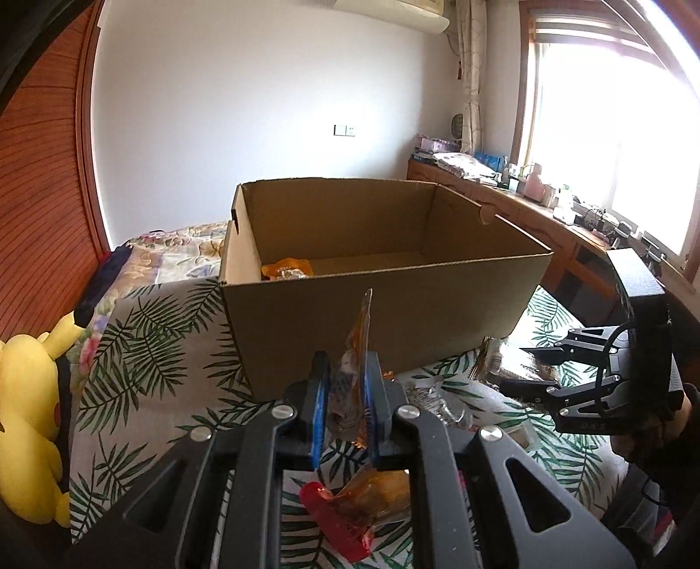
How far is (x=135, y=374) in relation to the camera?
19.7 cm

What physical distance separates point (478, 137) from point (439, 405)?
6.992 feet

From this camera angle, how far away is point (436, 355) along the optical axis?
9.72 inches

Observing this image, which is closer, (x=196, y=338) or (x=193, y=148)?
(x=196, y=338)

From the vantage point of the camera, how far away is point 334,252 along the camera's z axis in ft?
1.32

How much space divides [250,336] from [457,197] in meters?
0.34

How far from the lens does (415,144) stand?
1.99 meters

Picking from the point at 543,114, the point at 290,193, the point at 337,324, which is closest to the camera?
the point at 337,324

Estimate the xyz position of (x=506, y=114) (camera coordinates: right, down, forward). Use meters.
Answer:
(1.147, -1.281, 1.381)

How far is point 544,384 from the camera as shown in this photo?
0.527 ft

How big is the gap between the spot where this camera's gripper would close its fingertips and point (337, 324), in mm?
41

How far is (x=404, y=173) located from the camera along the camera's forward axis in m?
2.12

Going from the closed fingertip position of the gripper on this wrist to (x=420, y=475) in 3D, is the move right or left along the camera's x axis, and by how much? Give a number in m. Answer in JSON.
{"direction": "right", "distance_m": 0.018}

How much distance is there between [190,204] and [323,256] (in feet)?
5.82

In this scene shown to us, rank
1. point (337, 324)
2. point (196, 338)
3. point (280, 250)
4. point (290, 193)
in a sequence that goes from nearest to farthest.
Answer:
point (337, 324)
point (196, 338)
point (290, 193)
point (280, 250)

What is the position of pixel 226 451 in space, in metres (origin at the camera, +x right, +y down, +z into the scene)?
(-0.036, 0.047, 0.062)

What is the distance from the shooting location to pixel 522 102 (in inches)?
48.02

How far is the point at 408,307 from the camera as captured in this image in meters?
0.18

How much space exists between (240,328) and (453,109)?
2563 mm

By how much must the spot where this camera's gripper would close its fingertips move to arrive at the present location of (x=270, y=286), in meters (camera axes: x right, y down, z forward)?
(-0.040, -0.037, 0.006)

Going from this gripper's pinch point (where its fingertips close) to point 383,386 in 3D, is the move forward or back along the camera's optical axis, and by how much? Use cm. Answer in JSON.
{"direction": "back", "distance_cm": 3.6}

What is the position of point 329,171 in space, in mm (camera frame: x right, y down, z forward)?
(-146, -911, 1918)

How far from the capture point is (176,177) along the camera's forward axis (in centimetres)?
149.8

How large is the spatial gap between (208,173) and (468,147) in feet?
6.30

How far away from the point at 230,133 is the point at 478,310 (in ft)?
6.27

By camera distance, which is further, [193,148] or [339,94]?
[339,94]
